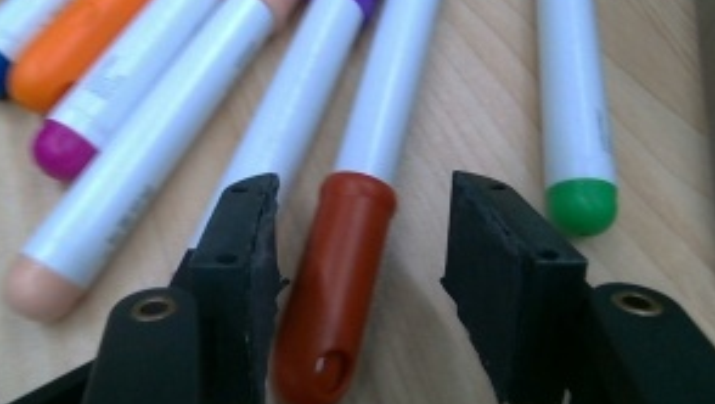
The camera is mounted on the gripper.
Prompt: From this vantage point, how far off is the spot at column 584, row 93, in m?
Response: 0.128

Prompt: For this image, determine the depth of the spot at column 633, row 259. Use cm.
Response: 12.8

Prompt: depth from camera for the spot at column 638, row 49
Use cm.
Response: 15.5

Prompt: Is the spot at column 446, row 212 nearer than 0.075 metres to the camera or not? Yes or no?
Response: No

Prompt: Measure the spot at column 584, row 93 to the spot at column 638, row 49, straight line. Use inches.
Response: 1.6

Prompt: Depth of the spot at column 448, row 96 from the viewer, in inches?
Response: 5.6

